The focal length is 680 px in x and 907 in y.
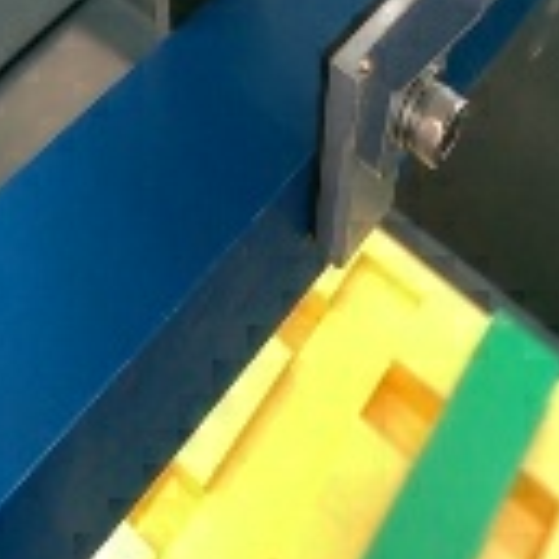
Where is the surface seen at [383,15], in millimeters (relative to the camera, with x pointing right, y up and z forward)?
(18, 35, 122)

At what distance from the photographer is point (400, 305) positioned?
37.6cm

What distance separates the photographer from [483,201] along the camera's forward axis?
41.9 centimetres

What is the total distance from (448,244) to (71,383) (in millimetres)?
371

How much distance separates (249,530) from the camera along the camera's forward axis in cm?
31.6

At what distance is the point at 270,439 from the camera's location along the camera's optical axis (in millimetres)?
337

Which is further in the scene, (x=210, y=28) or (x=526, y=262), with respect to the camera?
(x=526, y=262)

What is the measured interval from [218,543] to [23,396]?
0.223m

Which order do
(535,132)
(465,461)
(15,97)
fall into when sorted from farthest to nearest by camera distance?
(15,97) → (535,132) → (465,461)

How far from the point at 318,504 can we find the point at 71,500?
21.8cm

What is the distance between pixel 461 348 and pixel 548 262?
88 mm

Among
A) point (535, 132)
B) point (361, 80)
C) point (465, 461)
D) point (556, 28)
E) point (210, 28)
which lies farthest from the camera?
point (535, 132)

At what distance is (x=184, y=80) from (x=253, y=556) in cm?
21.4

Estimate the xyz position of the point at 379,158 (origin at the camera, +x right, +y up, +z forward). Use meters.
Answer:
(0.019, 0.017, 0.130)

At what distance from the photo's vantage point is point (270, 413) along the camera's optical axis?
1.126 ft

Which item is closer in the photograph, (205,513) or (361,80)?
(361,80)

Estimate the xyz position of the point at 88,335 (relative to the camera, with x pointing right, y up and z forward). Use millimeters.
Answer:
(-31, -7, 110)

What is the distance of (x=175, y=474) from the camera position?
1.062ft

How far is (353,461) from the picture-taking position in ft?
1.072

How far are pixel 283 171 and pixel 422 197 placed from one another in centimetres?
33.1

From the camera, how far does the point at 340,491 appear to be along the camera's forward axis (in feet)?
1.050

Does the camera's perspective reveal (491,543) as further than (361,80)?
Yes

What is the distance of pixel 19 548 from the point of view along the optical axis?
105 mm
